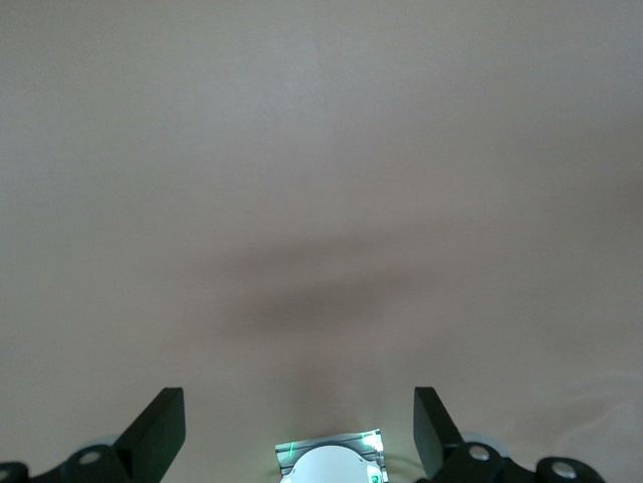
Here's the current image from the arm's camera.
**Of the two, the surface at column 187, row 78 and the surface at column 622, row 416, which is closest to the camera? Answer in a sentence.**
Of the surface at column 187, row 78 and the surface at column 622, row 416, nearest the camera position is the surface at column 187, row 78.

**How much distance separates the camera from the surface at column 564, row 435? Answer in a sentence.**
Along the camera's viewing axis, the surface at column 564, row 435 is 28.5 inches out.

**Depth estimate for the surface at column 9, row 290, please. Answer in a sentence.**
In this image, the depth of the surface at column 9, row 290 is roughly 24.0 inches.

**How far off is the surface at column 502, row 376 from whoever took this picture? Answer in a sentence.**
The range from the camera to the surface at column 502, row 376 is 27.0 inches.

**Where along the depth axis is the surface at column 547, row 444, counting from the camera? Answer in a sentence.**
The surface at column 547, row 444 lies at roughly 28.6 inches from the camera.

**Please report the distance between the lens and the surface at column 530, row 302. Answer in a sentence.**
Along the camera's viewing axis, the surface at column 530, row 302 is 25.7 inches out.

